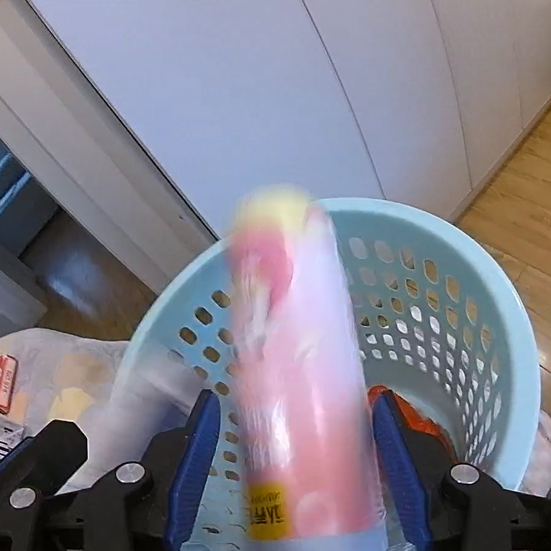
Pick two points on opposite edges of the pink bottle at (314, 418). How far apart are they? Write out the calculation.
Actual size ≈ 3.5 cm
Edges: (243, 425), (368, 414)
Apparent size = √((368 - 243)² + (425 - 414)²) = 125 px
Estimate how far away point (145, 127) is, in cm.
42.5
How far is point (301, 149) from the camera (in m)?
0.61
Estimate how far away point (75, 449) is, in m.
0.11
